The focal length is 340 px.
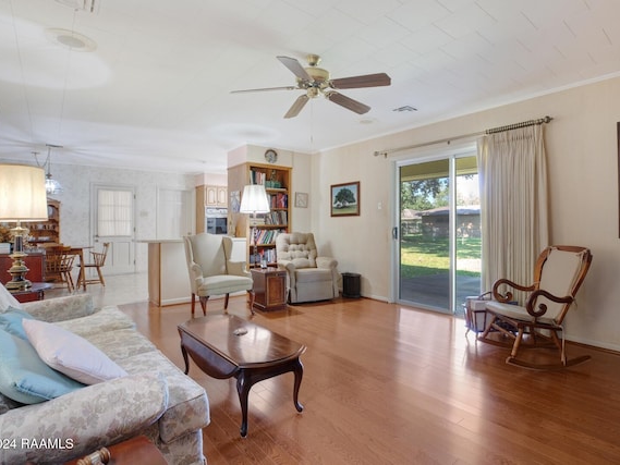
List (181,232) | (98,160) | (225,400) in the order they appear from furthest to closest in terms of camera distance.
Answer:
(181,232) → (98,160) → (225,400)

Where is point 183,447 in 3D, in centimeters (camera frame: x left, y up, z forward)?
(52, -88, 142)

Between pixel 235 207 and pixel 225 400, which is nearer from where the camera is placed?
pixel 225 400

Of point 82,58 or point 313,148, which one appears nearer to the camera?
point 82,58

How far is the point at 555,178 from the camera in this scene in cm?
341

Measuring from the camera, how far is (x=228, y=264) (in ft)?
16.2

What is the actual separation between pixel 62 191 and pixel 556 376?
915cm

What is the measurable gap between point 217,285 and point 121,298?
7.32 ft

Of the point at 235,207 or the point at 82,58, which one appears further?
the point at 235,207

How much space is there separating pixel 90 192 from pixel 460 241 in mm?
7934

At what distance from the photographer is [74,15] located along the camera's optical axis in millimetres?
2369

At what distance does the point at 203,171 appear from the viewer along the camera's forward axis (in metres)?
8.92

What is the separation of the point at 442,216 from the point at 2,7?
4.58 m

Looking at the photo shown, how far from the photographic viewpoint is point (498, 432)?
6.12 ft

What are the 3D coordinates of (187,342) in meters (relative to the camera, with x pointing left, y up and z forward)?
(0.87, -0.79, 2.49)

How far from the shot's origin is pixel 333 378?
2.59 meters

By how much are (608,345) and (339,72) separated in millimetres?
3579

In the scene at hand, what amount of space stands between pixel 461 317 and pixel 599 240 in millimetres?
1730

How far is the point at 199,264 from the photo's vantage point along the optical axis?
4767mm

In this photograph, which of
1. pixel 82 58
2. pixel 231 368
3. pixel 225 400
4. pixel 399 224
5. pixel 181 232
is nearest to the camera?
pixel 231 368

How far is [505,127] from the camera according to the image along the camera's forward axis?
146 inches

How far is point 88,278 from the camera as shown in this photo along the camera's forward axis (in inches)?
306

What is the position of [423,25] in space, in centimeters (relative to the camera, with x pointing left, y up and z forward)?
(-81, 147, 238)
